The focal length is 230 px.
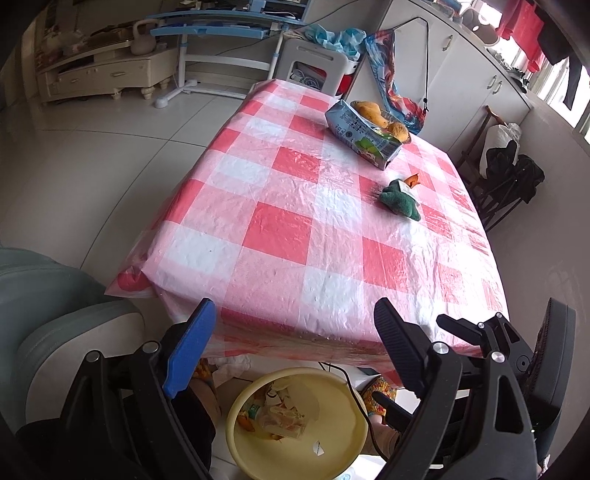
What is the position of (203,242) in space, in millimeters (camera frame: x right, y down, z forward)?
(-73, 2, 175)

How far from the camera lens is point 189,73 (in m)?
1.172

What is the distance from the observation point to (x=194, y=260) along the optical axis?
164mm

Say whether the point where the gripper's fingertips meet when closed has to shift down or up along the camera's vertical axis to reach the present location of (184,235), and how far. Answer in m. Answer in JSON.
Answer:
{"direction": "up", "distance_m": 0.039}

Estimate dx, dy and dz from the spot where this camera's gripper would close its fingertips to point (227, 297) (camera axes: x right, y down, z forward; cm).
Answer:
(-4.8, 0.7, 2.7)

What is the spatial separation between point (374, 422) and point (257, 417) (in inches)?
10.73

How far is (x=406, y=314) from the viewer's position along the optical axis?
193 millimetres

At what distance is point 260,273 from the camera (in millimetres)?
176

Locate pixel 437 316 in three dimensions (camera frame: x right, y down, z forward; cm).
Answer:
(14.4, 7.6, 18.5)

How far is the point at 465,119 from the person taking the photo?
38.54 inches

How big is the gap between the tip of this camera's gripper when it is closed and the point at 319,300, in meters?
0.054

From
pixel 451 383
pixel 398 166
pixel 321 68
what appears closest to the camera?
pixel 451 383

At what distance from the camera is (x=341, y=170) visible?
0.290m

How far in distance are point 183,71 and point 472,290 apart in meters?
1.669

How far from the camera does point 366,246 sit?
0.227 m

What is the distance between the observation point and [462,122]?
1008mm

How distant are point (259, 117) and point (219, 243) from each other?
227 millimetres

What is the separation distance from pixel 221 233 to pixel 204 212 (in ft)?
0.092

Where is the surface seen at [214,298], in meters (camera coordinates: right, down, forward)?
(-0.058, 0.043, 0.155)

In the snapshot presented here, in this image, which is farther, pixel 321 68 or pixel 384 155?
pixel 321 68

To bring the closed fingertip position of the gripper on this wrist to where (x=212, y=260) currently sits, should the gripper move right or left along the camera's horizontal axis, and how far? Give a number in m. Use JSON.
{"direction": "left", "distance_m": 0.063}

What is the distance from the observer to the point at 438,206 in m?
0.327

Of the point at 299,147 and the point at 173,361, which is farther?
the point at 299,147

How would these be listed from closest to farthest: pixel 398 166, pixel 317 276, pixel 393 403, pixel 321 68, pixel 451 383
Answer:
pixel 451 383 < pixel 393 403 < pixel 317 276 < pixel 398 166 < pixel 321 68

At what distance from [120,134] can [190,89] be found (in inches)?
23.18

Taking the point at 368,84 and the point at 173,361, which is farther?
the point at 368,84

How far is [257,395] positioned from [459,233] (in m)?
0.532
